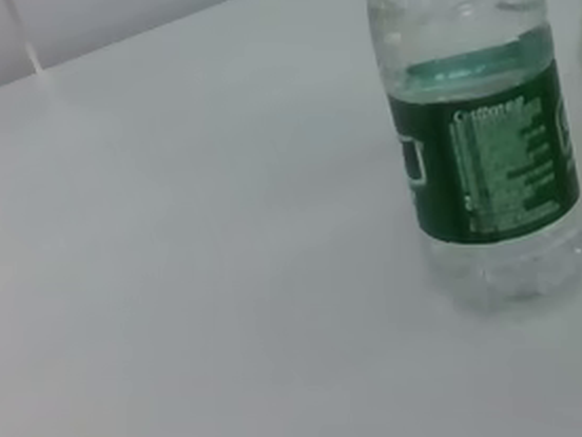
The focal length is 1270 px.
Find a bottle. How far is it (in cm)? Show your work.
Location: (460, 30)
Endpoints: (379, 61), (548, 27)
Apparent size = √((548 − 379)² + (61 − 27)²) = 172 px
True size ≈ 6.0 cm
Distance = focal length × true size / apparent size = 1270 × 6.0 / 172 = 44.3 cm
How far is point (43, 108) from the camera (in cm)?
76.0
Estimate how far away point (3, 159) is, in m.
0.698
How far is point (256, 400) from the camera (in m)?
0.438
